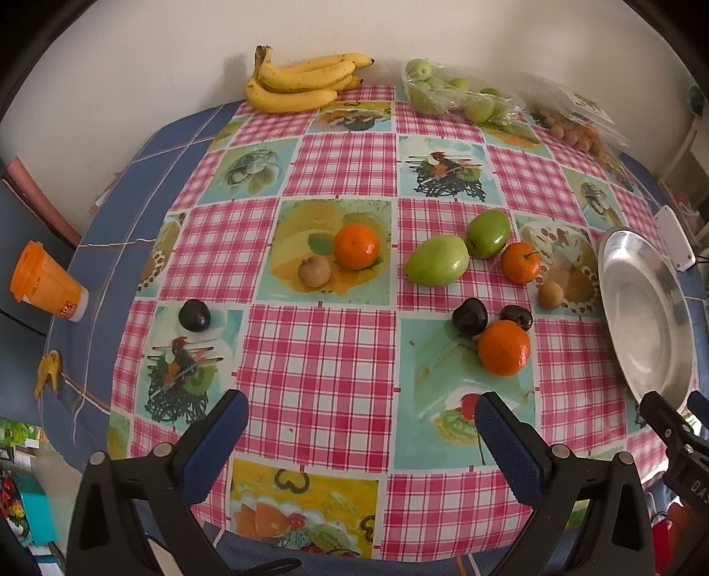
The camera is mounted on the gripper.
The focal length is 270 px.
Input: How much distance lies between the spot at [349, 153] and the smaller orange at pixel [521, 262], point to point?
Output: 228 millimeters
Input: Please tell me the depth of the small brown fruit at pixel [551, 294] as seen from the camera.
Output: 190 millimeters
Input: Say the depth of the spot at [349, 153].
Output: 288 millimeters
